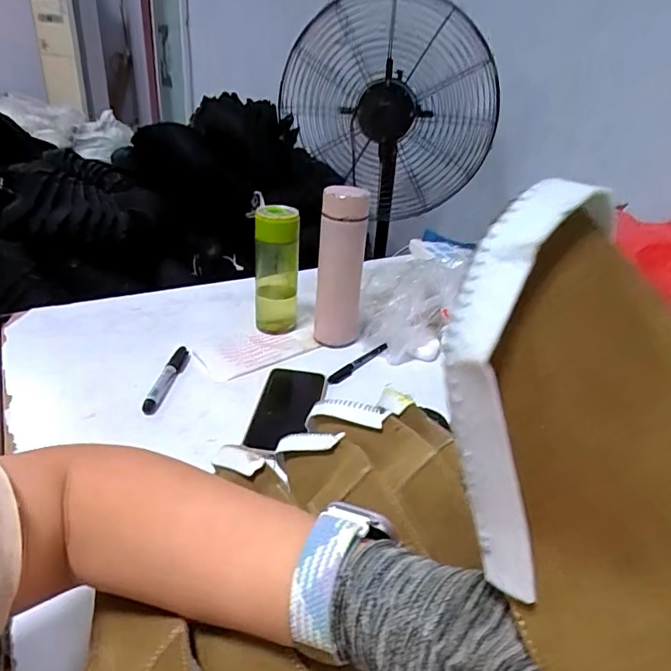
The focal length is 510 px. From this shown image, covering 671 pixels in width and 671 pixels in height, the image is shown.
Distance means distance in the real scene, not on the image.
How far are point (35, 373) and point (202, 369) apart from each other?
21.5 centimetres

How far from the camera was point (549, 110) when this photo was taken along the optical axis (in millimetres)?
1460

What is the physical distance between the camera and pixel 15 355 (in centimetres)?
70.5

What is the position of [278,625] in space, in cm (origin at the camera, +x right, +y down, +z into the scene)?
(-2.8, 14.2, 24.9)

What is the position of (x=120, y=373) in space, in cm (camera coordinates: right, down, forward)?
(-28.3, 5.1, 66.9)

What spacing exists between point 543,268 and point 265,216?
62.3 cm

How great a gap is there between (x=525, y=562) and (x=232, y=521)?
15.1 cm

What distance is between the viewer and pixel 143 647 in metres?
0.27

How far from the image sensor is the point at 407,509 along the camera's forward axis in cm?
32.3

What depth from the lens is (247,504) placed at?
10.88 inches

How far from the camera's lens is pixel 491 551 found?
7.05 inches

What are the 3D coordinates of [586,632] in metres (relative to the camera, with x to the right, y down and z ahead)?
(0.083, 0.098, 0.167)

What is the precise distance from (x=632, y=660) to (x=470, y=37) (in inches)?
53.73

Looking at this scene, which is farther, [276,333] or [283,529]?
[276,333]

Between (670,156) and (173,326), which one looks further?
(670,156)

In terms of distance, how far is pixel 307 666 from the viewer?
26.1 centimetres

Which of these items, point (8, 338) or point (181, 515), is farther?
point (8, 338)

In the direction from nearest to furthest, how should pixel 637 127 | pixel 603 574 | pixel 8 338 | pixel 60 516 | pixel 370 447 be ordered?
pixel 603 574
pixel 60 516
pixel 370 447
pixel 8 338
pixel 637 127

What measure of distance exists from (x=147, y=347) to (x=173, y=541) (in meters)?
0.51

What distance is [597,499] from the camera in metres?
0.16

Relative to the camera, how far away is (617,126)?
147.5 cm

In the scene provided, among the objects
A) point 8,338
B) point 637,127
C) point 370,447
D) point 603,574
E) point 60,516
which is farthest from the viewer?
point 637,127

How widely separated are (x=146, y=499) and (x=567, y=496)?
8.41 inches
